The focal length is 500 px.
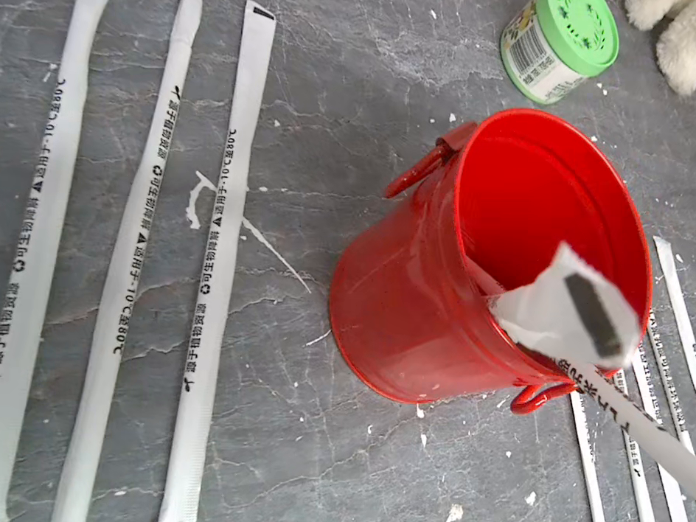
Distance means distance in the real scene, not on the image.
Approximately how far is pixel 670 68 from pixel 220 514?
1.582ft

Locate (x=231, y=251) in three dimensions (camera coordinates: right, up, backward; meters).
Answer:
(-0.047, 0.003, -0.231)

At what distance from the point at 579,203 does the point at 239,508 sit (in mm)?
183

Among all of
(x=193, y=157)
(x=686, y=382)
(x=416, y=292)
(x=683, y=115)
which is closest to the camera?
(x=416, y=292)

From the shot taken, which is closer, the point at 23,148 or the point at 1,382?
the point at 1,382

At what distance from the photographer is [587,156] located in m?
0.183

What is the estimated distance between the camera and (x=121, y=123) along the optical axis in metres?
0.237

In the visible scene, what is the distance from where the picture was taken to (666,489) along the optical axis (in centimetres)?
29.2

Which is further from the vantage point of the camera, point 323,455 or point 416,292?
point 323,455

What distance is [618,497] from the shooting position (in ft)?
0.912

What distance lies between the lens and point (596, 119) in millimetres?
369

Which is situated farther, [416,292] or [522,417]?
[522,417]

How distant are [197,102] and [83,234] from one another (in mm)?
74

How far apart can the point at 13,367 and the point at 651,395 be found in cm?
34.2

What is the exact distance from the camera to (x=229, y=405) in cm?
21.9

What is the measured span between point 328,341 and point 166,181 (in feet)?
0.311

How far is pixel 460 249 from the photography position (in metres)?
0.143

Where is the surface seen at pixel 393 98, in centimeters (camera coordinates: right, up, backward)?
(2.9, 8.8, -29.6)

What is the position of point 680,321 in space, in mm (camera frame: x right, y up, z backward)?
(262, -45, -343)

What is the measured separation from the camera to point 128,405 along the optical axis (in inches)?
8.18

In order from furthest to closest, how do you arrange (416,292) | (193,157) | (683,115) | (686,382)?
(683,115) > (686,382) > (193,157) > (416,292)

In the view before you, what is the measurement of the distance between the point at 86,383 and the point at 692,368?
0.384m

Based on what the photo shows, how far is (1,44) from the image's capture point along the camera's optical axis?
0.230 metres
